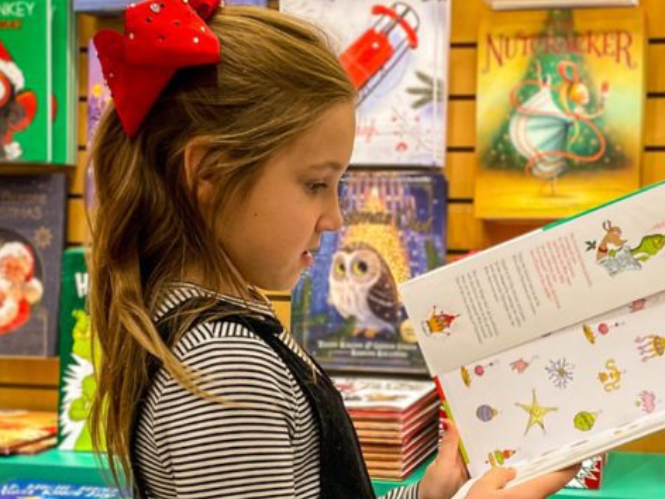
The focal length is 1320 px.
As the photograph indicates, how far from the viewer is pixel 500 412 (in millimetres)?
1650

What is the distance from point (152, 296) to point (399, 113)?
123cm

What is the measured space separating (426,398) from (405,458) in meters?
0.18

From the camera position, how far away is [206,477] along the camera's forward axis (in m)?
1.32

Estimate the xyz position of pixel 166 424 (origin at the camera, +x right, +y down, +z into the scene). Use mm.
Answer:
(-168, 178, 1351)

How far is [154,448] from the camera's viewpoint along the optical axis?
139cm

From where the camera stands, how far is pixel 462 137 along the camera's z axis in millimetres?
2662

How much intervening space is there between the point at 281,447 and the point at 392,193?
1.33m

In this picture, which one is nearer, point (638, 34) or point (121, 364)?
point (121, 364)

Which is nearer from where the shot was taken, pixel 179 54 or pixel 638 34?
pixel 179 54

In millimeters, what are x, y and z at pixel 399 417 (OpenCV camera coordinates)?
(117, 295, 2309)

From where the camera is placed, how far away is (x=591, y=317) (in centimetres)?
164

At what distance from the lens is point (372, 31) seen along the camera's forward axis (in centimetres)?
263

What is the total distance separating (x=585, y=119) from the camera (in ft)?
8.17

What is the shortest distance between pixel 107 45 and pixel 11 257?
4.99 ft

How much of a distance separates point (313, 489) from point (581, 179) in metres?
1.24

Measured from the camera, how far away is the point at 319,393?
1.45 meters

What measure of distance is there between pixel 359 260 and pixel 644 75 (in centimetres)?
66

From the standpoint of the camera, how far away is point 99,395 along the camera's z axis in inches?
60.1

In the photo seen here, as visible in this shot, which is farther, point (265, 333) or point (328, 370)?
point (328, 370)

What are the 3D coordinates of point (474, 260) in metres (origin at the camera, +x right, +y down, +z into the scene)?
(0.18, 0.01, 1.64)
